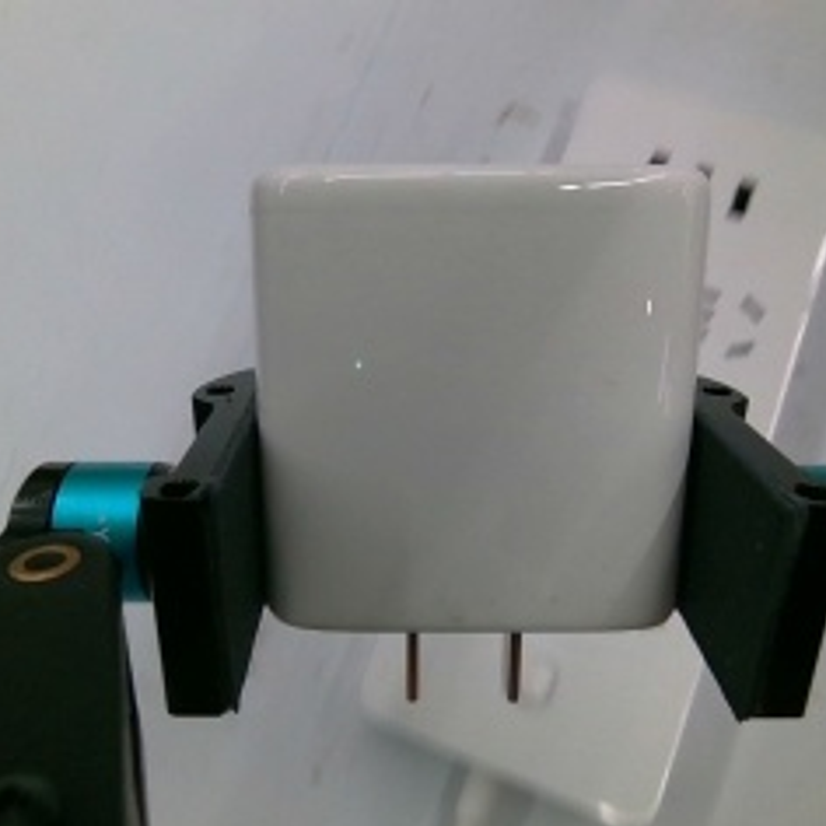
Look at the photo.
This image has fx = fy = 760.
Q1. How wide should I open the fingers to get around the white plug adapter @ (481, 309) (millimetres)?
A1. Close to 48 millimetres.

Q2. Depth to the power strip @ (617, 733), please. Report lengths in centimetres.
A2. Around 20.3 centimetres.

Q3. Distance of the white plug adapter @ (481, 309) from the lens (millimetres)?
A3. 82 millimetres or so.

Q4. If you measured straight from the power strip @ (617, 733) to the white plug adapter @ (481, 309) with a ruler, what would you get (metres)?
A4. Looks like 0.163 metres.

